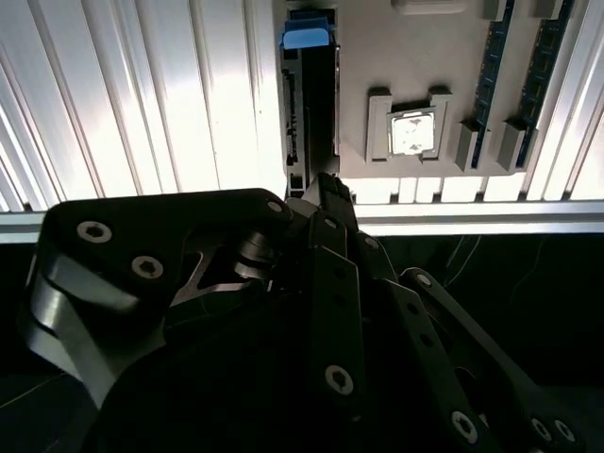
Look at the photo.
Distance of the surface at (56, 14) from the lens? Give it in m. Looks like 0.275 metres.
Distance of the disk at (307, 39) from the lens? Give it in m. Looks like 0.133 metres.
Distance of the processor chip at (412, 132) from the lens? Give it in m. Looks like 0.297 metres.
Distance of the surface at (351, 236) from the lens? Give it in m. Looks like 0.127 metres.
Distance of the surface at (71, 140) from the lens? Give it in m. Looks like 0.327 metres.
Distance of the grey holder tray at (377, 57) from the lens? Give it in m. Looks like 0.279 metres.
